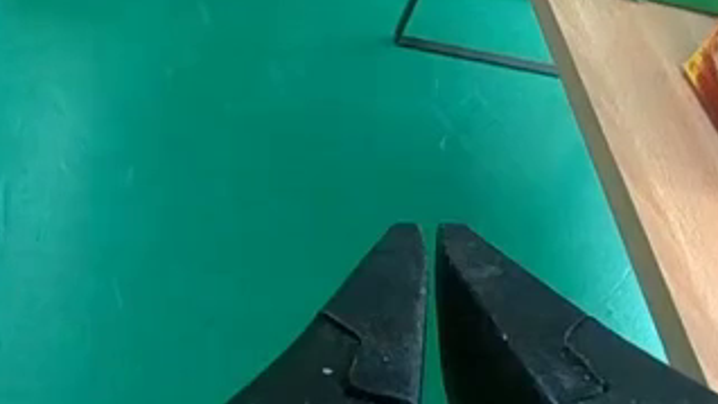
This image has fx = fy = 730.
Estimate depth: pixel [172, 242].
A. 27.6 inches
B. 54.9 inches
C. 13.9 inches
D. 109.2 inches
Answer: C
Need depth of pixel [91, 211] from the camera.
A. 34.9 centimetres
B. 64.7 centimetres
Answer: A
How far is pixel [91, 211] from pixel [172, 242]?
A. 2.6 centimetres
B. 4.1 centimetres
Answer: B
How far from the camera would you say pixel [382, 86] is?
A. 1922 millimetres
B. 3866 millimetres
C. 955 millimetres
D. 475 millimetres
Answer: D
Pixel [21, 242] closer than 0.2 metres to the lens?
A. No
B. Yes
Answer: A
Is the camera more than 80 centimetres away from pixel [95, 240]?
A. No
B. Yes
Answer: A
